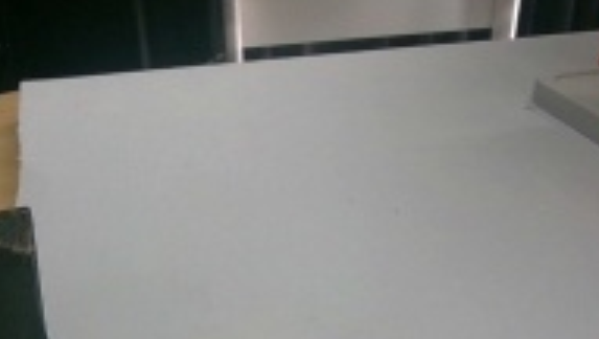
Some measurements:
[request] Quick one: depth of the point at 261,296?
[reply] Measured from the camera, the point at 261,296 is 21 cm away.
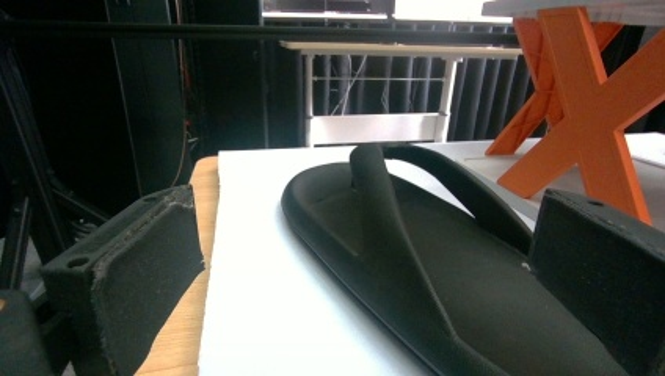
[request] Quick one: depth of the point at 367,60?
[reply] Measured from the camera, the point at 367,60 is 179 cm away.
